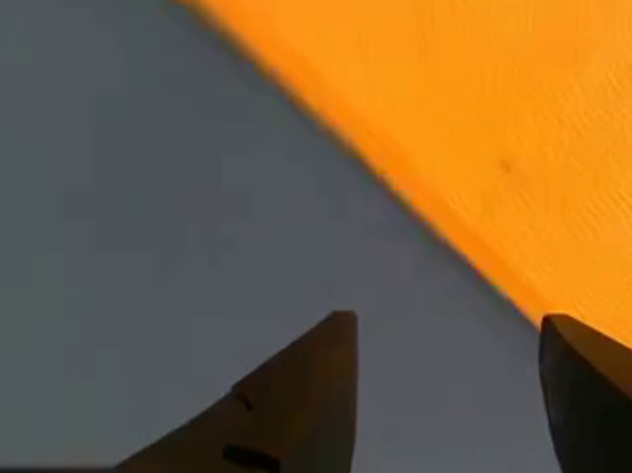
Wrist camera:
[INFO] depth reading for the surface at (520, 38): 0.130 m
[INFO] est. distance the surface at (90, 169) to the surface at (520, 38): 0.091 m
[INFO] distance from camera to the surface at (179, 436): 0.067 m
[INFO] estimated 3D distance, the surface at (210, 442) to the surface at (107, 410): 0.085 m
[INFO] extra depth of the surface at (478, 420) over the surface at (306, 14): 0.024 m
